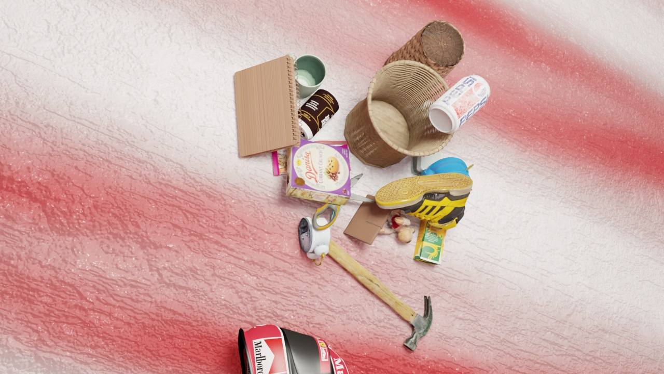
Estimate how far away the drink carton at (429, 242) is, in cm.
121.6
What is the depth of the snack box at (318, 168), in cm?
111.6
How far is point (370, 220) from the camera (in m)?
1.157
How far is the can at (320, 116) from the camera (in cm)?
116.1
